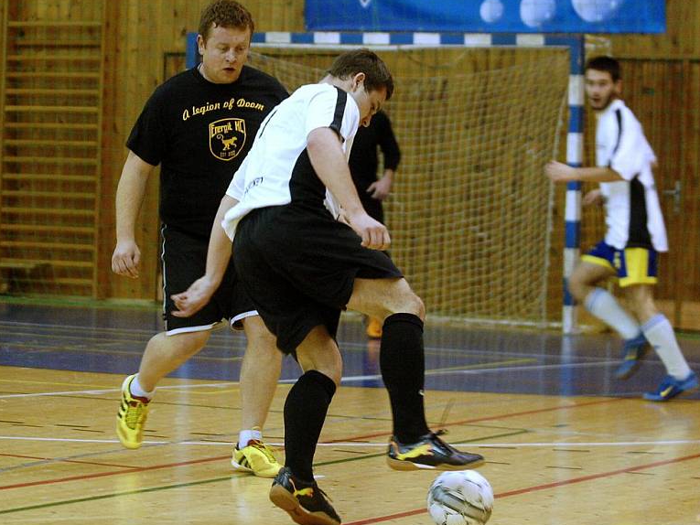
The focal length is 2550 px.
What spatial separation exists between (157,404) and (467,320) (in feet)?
39.8

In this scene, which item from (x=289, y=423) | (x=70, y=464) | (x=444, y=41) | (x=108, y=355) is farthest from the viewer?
(x=444, y=41)

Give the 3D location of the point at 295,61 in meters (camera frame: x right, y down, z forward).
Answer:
(-0.55, -2.03, 25.70)

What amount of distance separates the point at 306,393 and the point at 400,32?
56.6 ft

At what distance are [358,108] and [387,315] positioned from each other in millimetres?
590

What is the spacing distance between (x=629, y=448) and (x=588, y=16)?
44.8ft

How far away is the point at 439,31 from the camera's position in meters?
23.7

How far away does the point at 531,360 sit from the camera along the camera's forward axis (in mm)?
17111

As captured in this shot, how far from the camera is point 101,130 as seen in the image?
90.0ft

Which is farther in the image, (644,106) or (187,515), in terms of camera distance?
(644,106)

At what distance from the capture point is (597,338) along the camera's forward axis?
21299 millimetres

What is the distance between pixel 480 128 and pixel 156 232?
158 inches

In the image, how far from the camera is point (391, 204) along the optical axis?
83.4 feet

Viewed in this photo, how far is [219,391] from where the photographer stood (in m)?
12.9

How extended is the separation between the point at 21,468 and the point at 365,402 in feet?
13.6

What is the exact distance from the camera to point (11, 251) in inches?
1124

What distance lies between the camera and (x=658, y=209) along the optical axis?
1356 centimetres

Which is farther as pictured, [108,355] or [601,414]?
[108,355]

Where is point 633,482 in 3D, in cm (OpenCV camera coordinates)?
(92, 71, 825)

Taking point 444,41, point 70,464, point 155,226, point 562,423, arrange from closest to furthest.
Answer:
point 70,464
point 562,423
point 444,41
point 155,226

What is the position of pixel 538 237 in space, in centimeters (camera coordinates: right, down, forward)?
(180, -24, 2435)

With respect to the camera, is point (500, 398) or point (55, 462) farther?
point (500, 398)

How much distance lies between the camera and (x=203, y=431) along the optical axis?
10296mm
